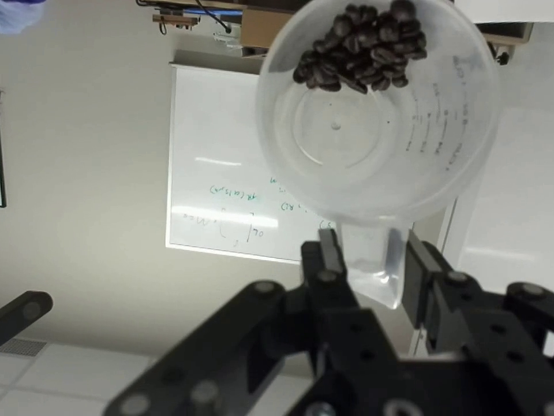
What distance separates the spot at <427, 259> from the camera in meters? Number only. 0.13
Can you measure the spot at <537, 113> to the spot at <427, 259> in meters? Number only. 1.36
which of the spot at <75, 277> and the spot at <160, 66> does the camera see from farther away spot at <75, 277>
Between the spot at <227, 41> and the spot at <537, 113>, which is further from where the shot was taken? spot at <227, 41>
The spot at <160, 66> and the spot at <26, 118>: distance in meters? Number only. 0.94
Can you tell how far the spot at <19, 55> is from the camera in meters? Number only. 2.50
